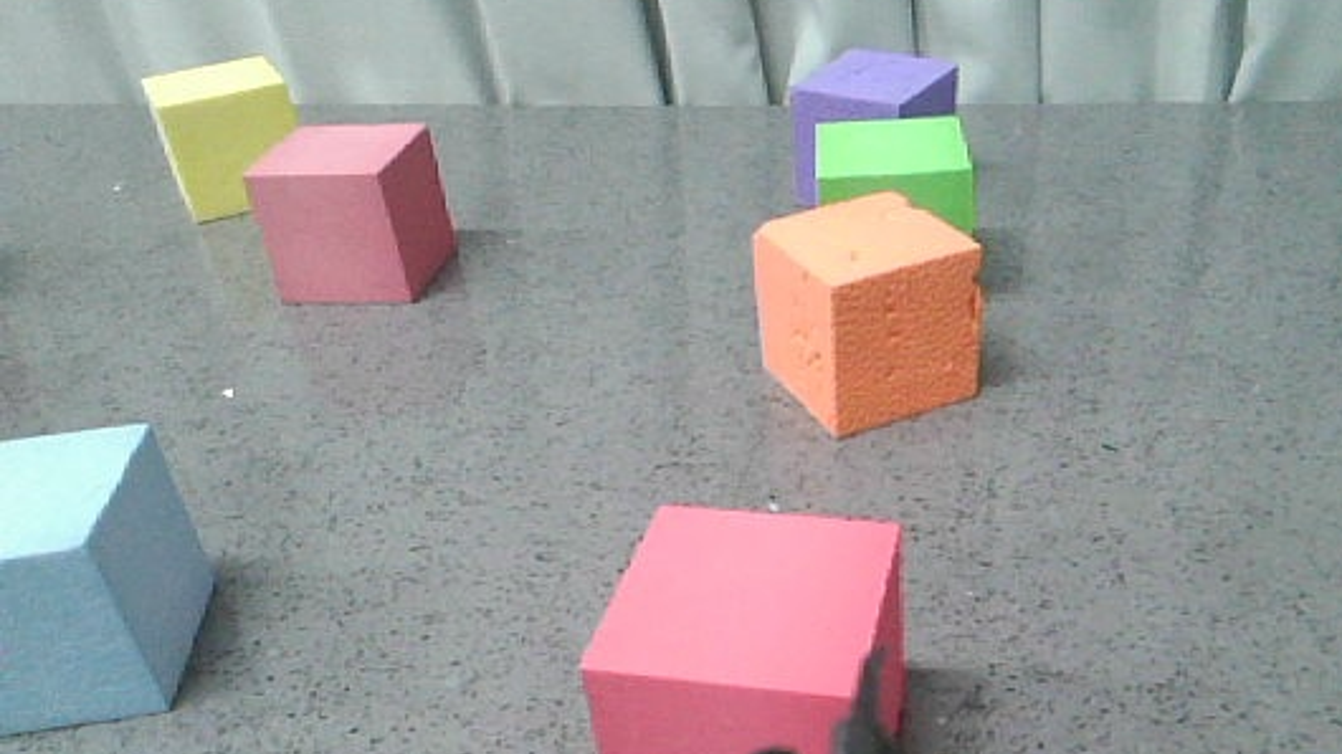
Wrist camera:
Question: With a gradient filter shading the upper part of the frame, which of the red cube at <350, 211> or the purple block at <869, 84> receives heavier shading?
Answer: the purple block

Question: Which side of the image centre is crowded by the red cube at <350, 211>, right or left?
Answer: left

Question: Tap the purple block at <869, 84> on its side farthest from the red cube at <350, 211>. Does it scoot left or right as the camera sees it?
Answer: left

